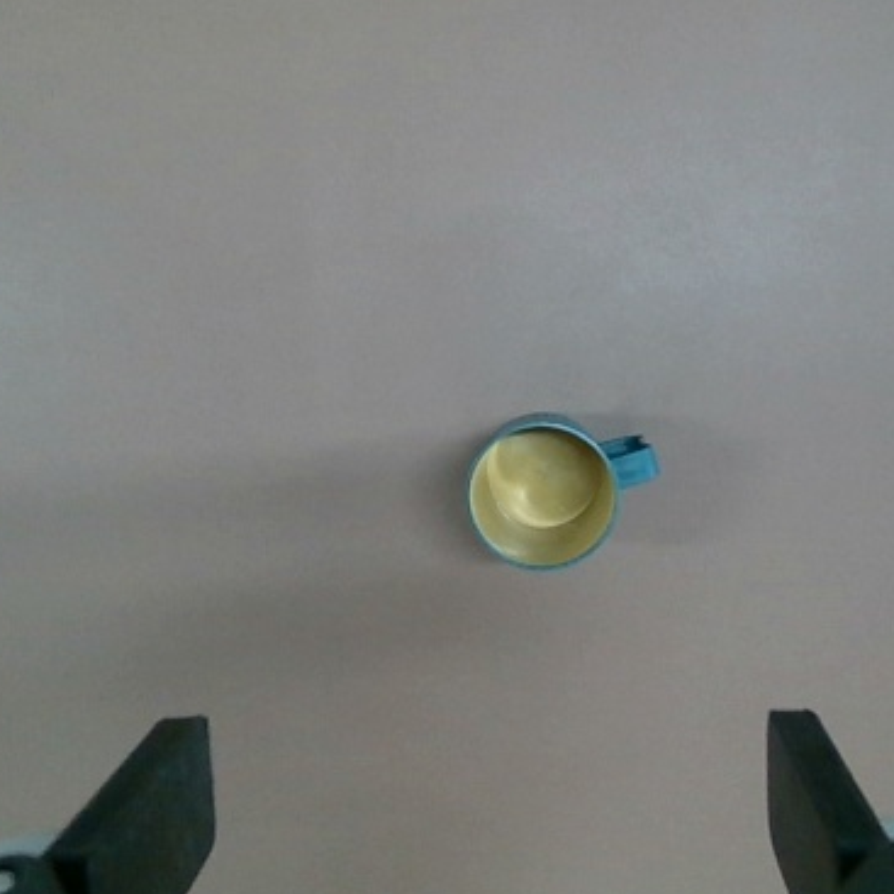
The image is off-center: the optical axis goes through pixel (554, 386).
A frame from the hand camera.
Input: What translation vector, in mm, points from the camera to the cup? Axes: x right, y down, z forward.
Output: (-6, 58, 582)
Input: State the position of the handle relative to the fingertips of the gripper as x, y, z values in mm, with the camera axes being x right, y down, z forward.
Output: (58, -17, 409)
